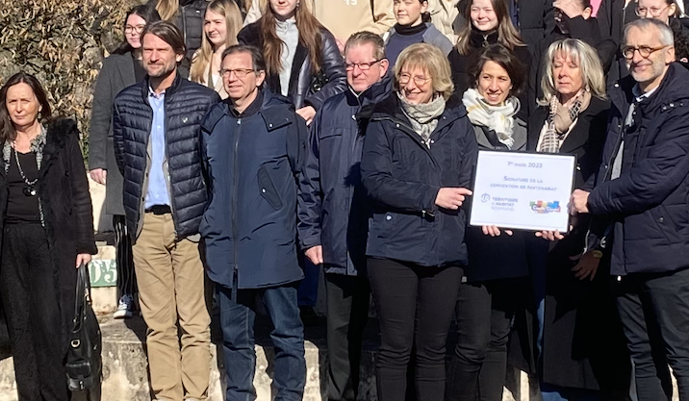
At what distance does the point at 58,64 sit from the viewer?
12.5 metres

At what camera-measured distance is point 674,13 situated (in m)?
7.51

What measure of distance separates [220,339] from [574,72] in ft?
9.28

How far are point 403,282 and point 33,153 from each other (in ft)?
8.06

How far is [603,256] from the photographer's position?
680 cm

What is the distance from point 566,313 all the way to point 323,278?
1.27 m

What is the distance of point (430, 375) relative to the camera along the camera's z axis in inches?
272

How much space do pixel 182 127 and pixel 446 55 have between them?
146 centimetres

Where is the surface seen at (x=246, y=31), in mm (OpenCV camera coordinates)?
(-582, -1017, 8891)

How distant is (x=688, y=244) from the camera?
6264 millimetres

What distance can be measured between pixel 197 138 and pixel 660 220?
8.97ft

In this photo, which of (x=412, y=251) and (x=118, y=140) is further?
(x=118, y=140)

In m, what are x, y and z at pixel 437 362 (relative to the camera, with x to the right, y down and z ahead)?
(0.44, 0.76, 6.92)

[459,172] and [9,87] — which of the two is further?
[9,87]

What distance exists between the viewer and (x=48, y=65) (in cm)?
1251

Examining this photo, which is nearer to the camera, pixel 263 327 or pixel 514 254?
pixel 514 254

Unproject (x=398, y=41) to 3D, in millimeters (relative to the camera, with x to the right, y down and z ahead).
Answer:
(306, -893, 8267)

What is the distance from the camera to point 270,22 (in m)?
8.56

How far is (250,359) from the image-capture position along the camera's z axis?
793cm

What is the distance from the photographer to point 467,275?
22.7 ft

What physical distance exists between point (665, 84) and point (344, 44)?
104 inches
